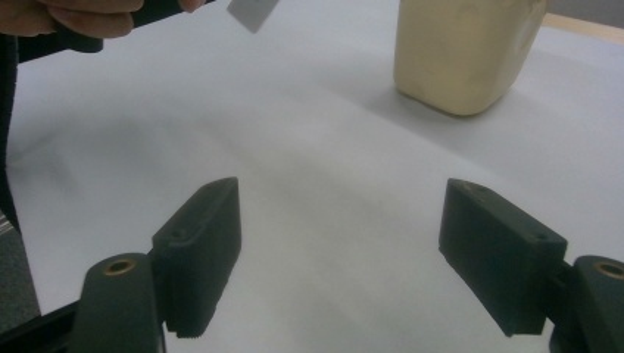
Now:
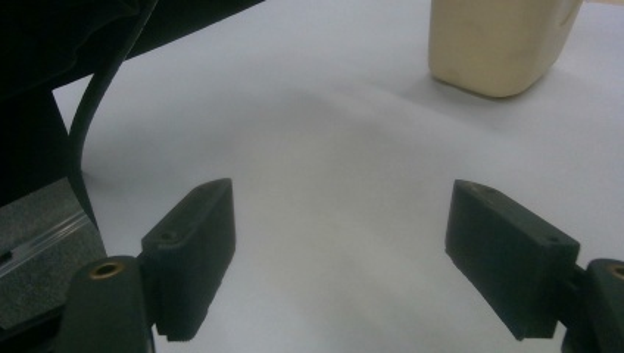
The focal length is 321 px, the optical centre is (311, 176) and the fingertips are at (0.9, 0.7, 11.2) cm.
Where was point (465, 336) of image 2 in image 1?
out of view
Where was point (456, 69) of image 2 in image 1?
[421, 84]
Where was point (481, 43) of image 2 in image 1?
[446, 61]
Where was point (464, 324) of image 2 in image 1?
out of view
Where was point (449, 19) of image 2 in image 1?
[415, 34]
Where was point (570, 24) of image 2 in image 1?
[527, 48]
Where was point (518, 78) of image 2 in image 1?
[480, 97]
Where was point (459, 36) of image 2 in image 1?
[425, 51]
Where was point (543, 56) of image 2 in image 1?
[503, 77]
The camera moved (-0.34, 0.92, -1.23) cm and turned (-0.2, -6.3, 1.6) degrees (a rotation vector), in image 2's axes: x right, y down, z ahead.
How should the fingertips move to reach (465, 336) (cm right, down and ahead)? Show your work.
In image 1: out of view, so can't triangulate
Estimated depth ≈ 14.5 cm
Right of the camera = (x − centre x) × depth / focal length = (465 − 311) × 14.5 / 321 = 7.0 cm
Down from the camera = (y − centre y) × depth / focal length = (336 − 176) × 14.5 / 321 = 7.2 cm
From the fingertips = (right, down, depth) − fingertips = (7.0, 7.2, 14.5) − (0.9, 0.7, 11.2) = (6.1, 6.5, 3.3) cm
Between the fingers? no
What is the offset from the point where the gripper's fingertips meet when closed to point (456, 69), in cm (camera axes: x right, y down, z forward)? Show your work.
In image 1: (421, 84)
Lens distortion: small
With the camera's turn undone = (421, 84) rotated by (0.2, 6.3, -1.6) degrees = (459, 75)
Disparity in y = 75 − 69 = 6 px, too small to triangulate
Estimated depth ≈ 25.9 cm
Right of the camera = (x − centre x) × depth / focal length = (456 − 311) × 25.9 / 321 = 11.7 cm
Down from the camera = (y − centre y) × depth / focal length = (69 − 176) × 25.9 / 321 = -8.6 cm
From the fingertips = (right, down, depth) − fingertips = (11.7, -8.6, 25.9) − (0.9, 0.7, 11.2) = (10.8, -9.3, 14.7) cm
Between the fingers? no
